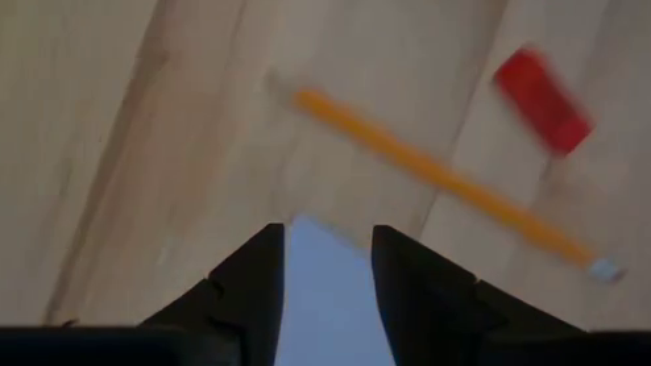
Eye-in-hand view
To fit around the small red block @ (523, 78), the fingers should spread 0.9in.
The depth of the small red block @ (523, 78) is 7.6in.
